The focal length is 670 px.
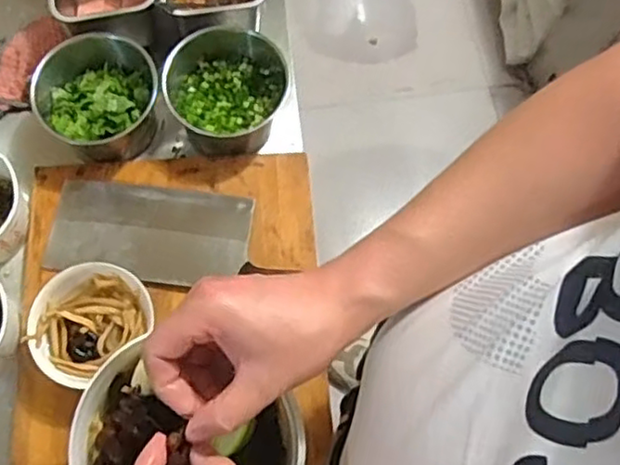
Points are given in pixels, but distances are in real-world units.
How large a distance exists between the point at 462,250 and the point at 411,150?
1353mm

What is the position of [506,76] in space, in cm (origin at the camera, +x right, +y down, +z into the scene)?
(51.2, -41.2, 179.2)

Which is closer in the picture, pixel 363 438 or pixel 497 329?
pixel 497 329

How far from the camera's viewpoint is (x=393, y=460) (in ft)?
1.209

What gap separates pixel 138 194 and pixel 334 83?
1.107 m

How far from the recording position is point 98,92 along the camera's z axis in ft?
2.336

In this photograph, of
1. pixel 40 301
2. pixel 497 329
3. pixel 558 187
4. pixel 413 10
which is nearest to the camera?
pixel 497 329

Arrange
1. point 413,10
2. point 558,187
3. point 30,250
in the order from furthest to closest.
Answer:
point 413,10 → point 30,250 → point 558,187

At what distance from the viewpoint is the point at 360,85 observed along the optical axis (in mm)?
1746

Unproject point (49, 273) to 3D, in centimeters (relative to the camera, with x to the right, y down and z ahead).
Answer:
(-27.1, 4.2, 67.8)

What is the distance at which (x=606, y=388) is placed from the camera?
0.907ft

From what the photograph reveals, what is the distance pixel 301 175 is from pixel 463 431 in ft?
1.443

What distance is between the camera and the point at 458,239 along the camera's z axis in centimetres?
41.2

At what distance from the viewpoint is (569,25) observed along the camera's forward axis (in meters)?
1.581

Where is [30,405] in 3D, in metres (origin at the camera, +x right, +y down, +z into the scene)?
(-0.267, 0.164, 0.625)

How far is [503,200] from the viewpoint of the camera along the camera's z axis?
0.407 m

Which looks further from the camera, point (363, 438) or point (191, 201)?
point (191, 201)

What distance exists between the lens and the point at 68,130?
0.705 metres

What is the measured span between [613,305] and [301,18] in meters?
1.742

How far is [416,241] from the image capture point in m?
0.413

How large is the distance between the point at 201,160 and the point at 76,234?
156mm

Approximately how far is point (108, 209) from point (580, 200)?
473 mm

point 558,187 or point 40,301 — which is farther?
point 40,301
